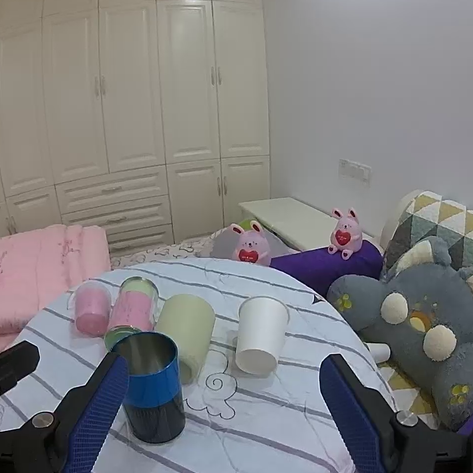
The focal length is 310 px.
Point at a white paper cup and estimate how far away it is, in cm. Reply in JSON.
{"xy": [262, 316], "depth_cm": 38.6}
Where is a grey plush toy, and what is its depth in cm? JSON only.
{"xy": [436, 314], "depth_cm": 65.4}
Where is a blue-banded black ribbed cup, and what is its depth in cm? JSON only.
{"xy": [152, 403], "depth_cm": 25.7}
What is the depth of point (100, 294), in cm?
46.8
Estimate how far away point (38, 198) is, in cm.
178.3
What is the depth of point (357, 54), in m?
1.065
